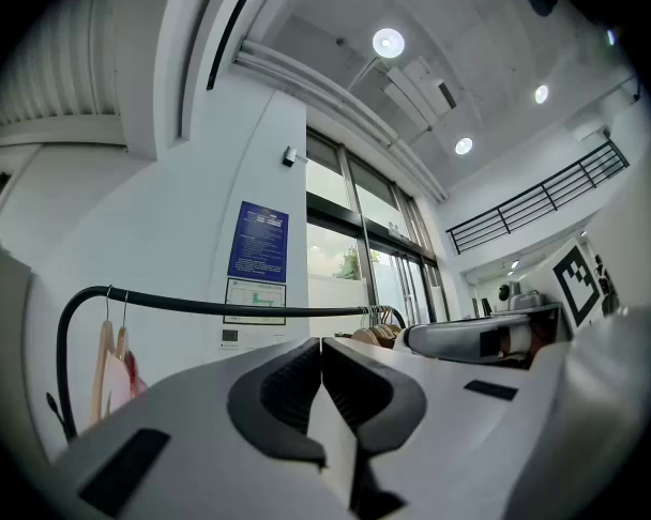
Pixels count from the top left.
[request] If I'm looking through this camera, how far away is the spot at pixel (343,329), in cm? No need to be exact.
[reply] Close to 136 cm.
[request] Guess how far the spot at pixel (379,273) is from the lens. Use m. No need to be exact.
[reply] Somewhere near 2.02 m.
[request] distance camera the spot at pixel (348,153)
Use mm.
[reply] Maybe 3008 mm.
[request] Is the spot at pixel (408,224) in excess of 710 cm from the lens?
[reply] No.
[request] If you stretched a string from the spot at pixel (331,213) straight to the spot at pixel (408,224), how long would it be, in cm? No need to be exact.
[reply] approx 252 cm
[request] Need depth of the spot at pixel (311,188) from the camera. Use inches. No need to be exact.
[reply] Roughly 74 in.
